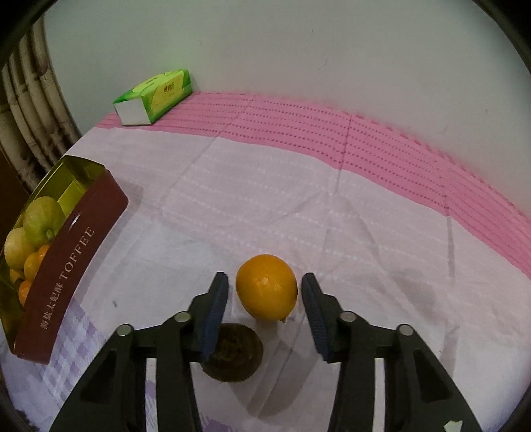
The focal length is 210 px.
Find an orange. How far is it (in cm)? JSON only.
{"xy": [266, 282], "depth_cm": 10.5}
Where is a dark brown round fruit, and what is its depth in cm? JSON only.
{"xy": [235, 359], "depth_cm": 9.2}
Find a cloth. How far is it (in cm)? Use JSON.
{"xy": [399, 233], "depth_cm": 15.5}
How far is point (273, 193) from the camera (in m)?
0.180
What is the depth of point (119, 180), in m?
0.204
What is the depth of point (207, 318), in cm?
7.6
